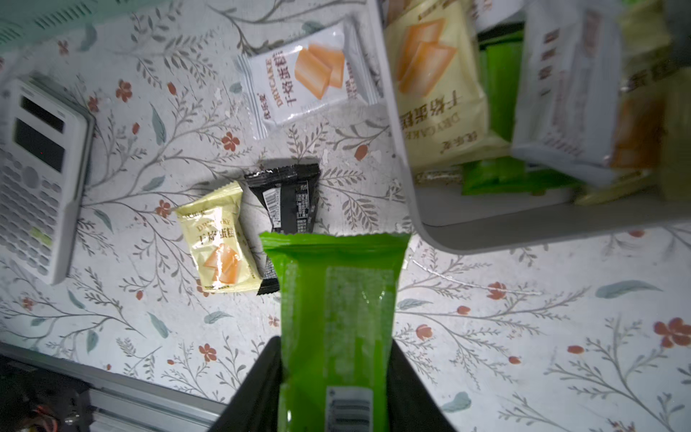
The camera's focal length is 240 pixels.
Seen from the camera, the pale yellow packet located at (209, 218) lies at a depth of 17.7 centimetres.
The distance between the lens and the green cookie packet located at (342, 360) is 6.7 centimetres.
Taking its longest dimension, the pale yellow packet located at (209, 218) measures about 7.5 centimetres.
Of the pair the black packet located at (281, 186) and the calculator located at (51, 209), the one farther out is the calculator.
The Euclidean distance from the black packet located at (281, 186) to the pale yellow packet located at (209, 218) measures 5.9 centimetres.
